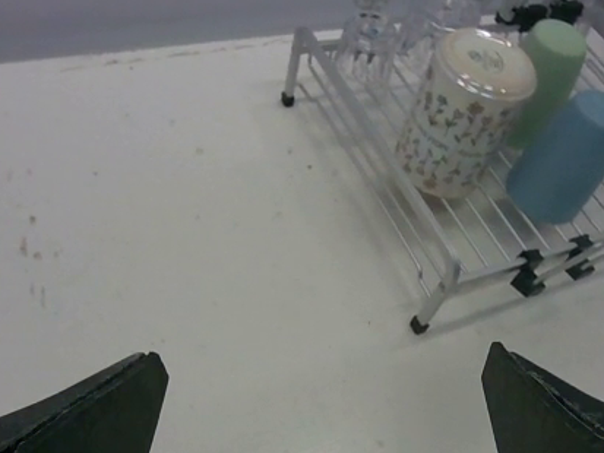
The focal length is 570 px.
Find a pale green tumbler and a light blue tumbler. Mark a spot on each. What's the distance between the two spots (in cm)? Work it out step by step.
Pale green tumbler: pixel (556, 48), depth ≈ 50.7 cm
Light blue tumbler: pixel (569, 158), depth ≈ 48.6 cm
Difference across the image ≈ 10.4 cm
Depth difference = 50.7 - 48.6 = 2.1 cm
Total distance = √(difference across the image² + depth difference²) = √(10.4² + 2.1²) = 10.6 cm
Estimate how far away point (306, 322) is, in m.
0.480
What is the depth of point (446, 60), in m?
0.441
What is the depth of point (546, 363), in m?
0.511
